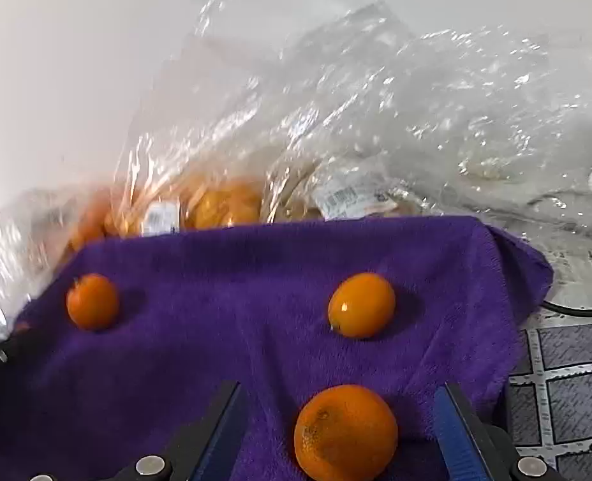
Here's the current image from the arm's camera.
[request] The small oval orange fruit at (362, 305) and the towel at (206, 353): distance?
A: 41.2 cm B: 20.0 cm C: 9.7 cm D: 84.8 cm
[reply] C
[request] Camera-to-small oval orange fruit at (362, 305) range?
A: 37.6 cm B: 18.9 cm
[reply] B
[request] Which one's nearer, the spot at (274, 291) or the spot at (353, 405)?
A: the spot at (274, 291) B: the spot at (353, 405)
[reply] B
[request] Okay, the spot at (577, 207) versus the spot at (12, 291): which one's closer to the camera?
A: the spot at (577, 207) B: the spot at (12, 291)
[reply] A
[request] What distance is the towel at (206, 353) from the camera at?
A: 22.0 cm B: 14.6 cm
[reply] A
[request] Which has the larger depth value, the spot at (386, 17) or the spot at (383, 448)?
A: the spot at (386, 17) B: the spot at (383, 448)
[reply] A
